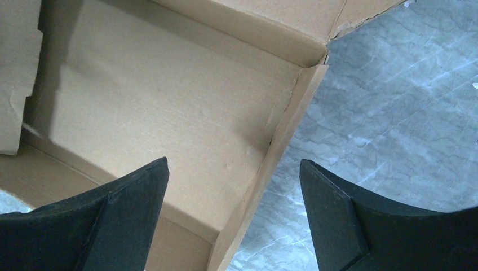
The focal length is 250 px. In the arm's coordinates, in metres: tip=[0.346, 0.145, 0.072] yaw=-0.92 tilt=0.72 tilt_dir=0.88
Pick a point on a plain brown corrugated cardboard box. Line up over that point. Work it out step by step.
Plain brown corrugated cardboard box: pixel (156, 88)
Where the gripper would land: (251, 144)
Error right in the picture ≈ -0.083 m
Error up in the picture ≈ 0.047 m
Picture right, in the arm's axes = (cos(yaw), sin(yaw)) = (cos(-0.92), sin(-0.92)) = (0.606, -0.796)
Picture up, in the arm's axes = (-sin(yaw), cos(yaw)) = (0.796, 0.606)
Move = error right * picture right + error up * picture up = -0.083 * (0.606, -0.796) + 0.047 * (0.796, 0.606) = (-0.013, 0.095) m
New position = tip + move = (0.346, 0.145) + (-0.013, 0.095) = (0.333, 0.240) m
Distance to move = sqrt((-0.013)^2 + 0.095^2) = 0.096 m
Lined up before the move (within 0.02 m)? 0.096 >= 0.02, so no
